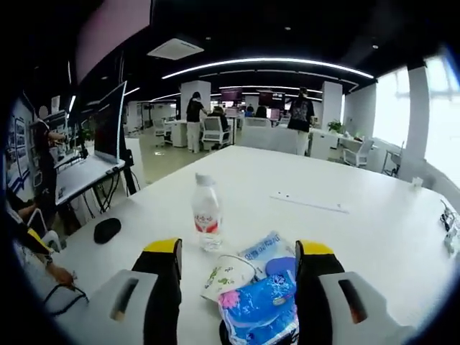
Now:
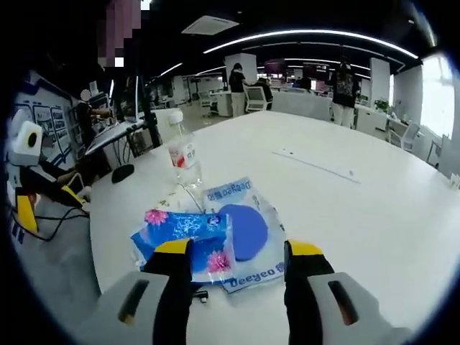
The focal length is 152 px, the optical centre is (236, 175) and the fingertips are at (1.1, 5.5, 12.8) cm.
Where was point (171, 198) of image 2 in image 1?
[230, 274]
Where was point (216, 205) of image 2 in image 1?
[258, 263]
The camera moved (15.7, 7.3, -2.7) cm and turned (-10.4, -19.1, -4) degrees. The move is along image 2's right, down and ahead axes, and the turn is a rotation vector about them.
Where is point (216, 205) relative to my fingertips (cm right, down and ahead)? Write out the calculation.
Match in image 1: (258, 263)
Lens distortion: noticeable, but triangulation still works here
Corrected for the turn = (258, 263) rotated by (10.4, 19.1, 4) degrees = (304, 239)
Parallax in x = 304 - 216 = 88 px
Pixels from centre = 304 - 236 = 68 px
Depth = (focal length × move right - pixels from centre × move ahead) / parallax = (152 × 15.7 - 68 × (-2.7)) / 88 = (2386.4 - (-183.6)) / 88 = 2570 / 88 = 29.2 cm
Right of the camera ≈ -4.0 cm
Down from the camera ≈ 5.9 cm
From the fingertips = (right, down, depth) - fingertips = (-4.0, 5.9, 29.2) - (1.1, 5.5, 12.8) = (-5.1, 0.4, 16.4) cm
Would closing now pinch that exact spot? no
